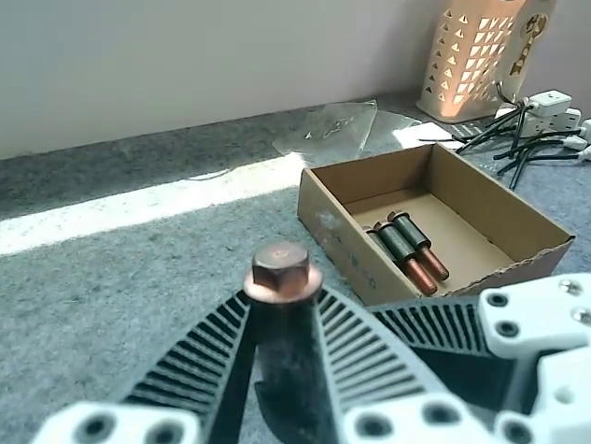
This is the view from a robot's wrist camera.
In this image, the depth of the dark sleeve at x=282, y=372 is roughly 12.1 cm.
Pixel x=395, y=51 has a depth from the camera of 55.7 cm.
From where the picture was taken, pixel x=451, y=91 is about 54.1 cm away.
